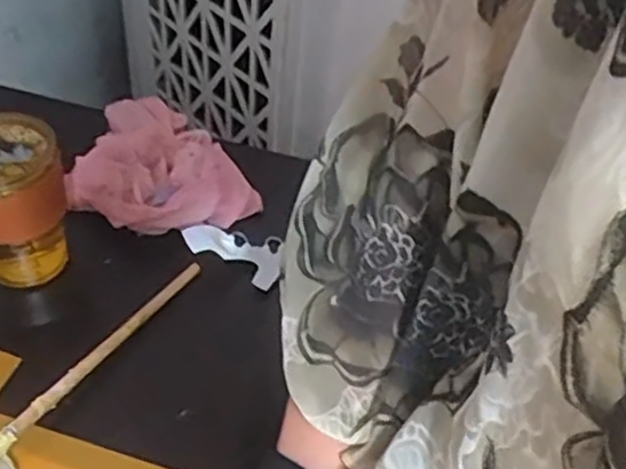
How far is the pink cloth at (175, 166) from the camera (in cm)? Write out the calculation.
Opposite edges: (66, 195), (259, 195)
True size ≈ 17.0 cm
Apparent size = 259 - 66 = 193 px
Focal length ≈ 750 px
Depth = focal length × true size / apparent size = 750 × 17.0 / 193 = 66.1 cm
